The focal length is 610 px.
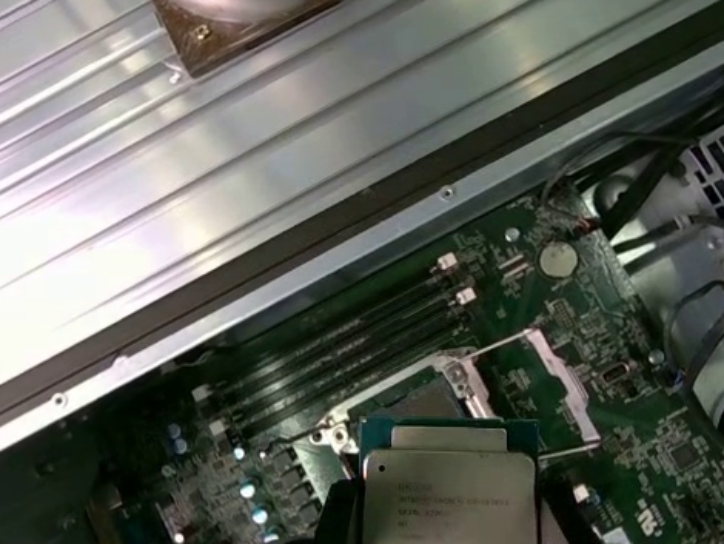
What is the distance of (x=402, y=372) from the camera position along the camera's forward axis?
1.089 feet

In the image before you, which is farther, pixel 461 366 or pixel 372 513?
pixel 461 366

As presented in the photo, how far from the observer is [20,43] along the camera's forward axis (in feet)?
1.292

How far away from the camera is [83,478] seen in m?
0.289

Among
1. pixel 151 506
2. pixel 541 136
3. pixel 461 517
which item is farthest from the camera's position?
pixel 151 506

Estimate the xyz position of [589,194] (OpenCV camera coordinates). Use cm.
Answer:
(13.3, -4.5, 34.9)

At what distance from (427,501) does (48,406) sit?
0.409 feet

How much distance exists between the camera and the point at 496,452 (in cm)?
15.2

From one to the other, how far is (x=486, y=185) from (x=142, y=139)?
26.5cm

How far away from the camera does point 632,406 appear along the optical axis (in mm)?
320

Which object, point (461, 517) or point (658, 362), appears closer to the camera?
point (461, 517)

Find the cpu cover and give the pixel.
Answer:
[555,386]

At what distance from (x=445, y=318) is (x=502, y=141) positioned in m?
0.156

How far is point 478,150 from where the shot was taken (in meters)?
0.190

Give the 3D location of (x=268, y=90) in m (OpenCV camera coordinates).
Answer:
(-0.057, -0.112, 0.376)

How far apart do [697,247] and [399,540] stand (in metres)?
0.274

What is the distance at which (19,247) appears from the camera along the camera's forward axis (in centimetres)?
38.3

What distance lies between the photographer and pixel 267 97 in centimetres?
37.6
